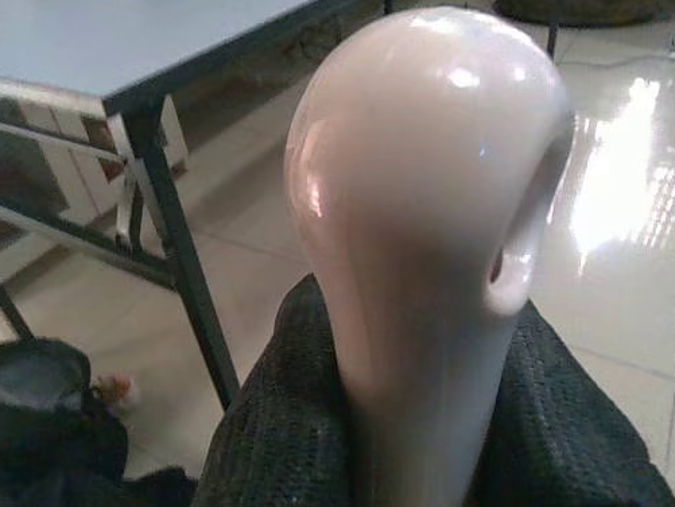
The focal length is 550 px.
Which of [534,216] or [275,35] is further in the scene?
[275,35]

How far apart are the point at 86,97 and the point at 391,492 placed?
0.410m

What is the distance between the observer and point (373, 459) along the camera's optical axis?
6.6 centimetres

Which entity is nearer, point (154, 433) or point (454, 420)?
point (454, 420)

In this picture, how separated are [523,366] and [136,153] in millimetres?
431

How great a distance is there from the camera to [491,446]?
68 millimetres

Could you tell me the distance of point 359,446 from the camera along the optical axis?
0.218ft

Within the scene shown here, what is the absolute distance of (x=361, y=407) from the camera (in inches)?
2.44

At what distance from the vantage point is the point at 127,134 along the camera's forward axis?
42.8 cm

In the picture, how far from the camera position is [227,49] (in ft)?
1.511

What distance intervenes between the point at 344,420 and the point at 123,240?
1.836 feet

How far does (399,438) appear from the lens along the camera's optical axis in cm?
6.2

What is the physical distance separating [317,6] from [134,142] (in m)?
0.230

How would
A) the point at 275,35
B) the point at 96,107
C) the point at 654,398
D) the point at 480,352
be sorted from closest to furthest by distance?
the point at 480,352 < the point at 96,107 < the point at 275,35 < the point at 654,398

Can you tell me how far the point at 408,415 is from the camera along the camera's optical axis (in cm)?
6.0

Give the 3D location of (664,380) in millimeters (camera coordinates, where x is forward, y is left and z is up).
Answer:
(873, -536, -209)

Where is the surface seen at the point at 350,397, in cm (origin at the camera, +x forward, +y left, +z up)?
(6.3, -0.2, -1.6)

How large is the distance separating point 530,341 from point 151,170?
44.5cm

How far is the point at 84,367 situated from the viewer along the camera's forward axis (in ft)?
2.832

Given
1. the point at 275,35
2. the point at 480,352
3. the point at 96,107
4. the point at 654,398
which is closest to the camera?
the point at 480,352

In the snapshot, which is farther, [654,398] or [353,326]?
[654,398]

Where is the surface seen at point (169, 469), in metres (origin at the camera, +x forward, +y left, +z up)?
(0.837, 0.256, -0.330)

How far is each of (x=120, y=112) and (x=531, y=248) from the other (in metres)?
0.411
